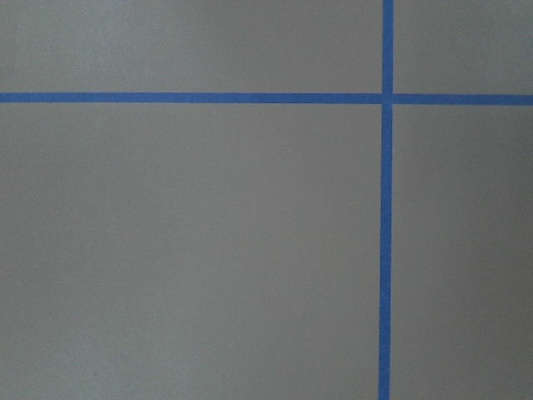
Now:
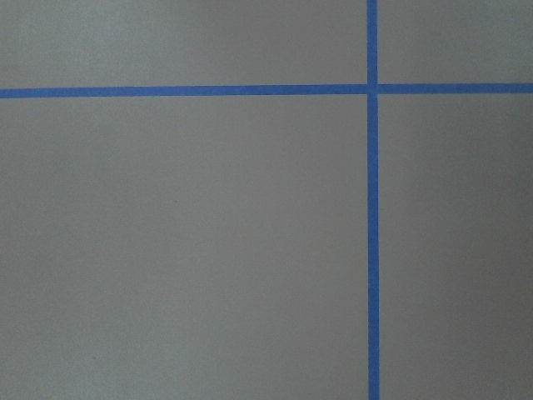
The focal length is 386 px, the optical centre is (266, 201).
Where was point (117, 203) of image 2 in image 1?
[118, 215]
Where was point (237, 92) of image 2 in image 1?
[245, 100]
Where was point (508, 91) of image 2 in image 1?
[528, 103]
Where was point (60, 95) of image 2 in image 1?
[59, 100]
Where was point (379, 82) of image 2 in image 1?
[394, 91]
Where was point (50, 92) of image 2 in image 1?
[49, 96]
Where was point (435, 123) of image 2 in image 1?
[452, 136]
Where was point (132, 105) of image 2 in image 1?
[134, 112]
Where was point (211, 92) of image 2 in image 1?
[217, 99]
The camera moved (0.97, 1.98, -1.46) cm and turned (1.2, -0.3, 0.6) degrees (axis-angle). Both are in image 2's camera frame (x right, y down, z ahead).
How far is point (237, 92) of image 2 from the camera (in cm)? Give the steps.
Same point in image 1: (245, 100)
Lens distortion: small
Corrected for the turn = (245, 100) rotated by (-1.2, 0.3, -0.6) degrees = (246, 109)
Shift in y = 109 - 92 = 17 px
Pixels from centre = 109 - 201 = -92 px
Depth = (focal length * move down - pixels from centre * move ahead) / shift = (386 * 1.98 - (-92) * (-1.46)) / 17 = (764.28 - 134.32) / 17 = 629.96 / 17 = 37.1 cm
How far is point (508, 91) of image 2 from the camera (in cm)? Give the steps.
Same point in image 1: (528, 103)
Lens distortion: small
Corrected for the turn = (528, 103) rotated by (-1.2, 0.3, -0.6) degrees = (529, 108)
Shift in x = 529 - 508 = 21 px
Pixels from centre = 529 - 266 = 263 px
Depth = (focal length * move right - pixels from centre * move ahead) / shift = (386 * 0.97 - 263 * (-1.46)) / 21 = (374.42 - (-383.98)) / 21 = 758.4 / 21 = 36.1 cm
